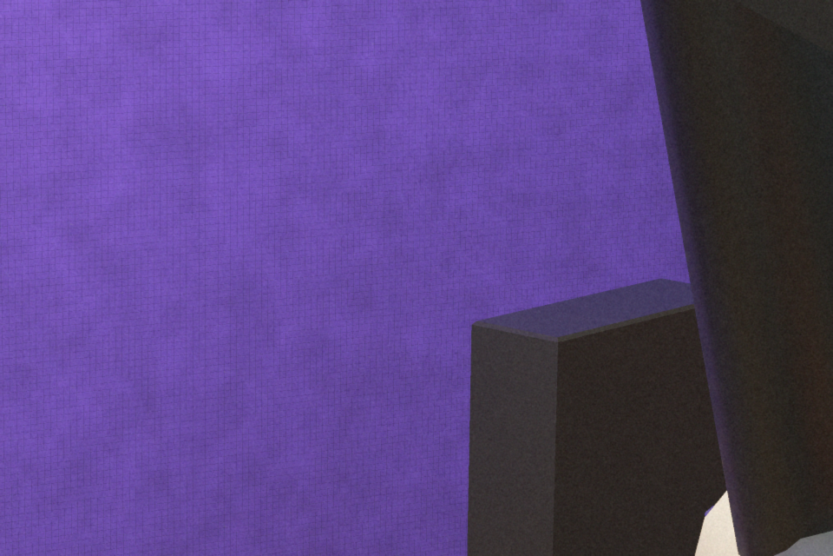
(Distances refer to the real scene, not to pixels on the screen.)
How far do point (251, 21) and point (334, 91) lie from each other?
0.483 ft

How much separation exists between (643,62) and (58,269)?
850 mm

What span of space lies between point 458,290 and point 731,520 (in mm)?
2603

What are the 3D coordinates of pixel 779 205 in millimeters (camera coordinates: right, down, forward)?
(121, -24, 930)

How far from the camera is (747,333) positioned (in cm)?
94.9

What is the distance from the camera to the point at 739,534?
99.1 centimetres

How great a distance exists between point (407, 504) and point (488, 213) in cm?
39.6

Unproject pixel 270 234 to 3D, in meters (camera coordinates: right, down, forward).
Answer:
(-0.183, -0.054, 3.488)

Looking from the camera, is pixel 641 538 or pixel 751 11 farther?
pixel 641 538

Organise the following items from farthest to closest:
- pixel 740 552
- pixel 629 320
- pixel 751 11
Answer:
1. pixel 629 320
2. pixel 740 552
3. pixel 751 11

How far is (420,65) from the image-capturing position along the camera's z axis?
3.541 meters

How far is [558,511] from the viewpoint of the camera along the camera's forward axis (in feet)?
9.360

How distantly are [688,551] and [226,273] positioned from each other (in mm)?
750

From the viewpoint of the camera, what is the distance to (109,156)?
3369 millimetres

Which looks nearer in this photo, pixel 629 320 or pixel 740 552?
pixel 740 552

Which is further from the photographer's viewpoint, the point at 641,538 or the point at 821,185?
the point at 641,538

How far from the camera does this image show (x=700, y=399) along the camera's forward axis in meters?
3.014

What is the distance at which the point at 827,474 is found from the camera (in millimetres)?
951

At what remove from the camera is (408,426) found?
11.914ft

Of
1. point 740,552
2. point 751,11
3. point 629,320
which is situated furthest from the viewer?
point 629,320

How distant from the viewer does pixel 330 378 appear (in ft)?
11.695

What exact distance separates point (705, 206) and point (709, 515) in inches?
6.04

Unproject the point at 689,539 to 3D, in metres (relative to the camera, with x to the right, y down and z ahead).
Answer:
(0.298, 0.285, 3.037)
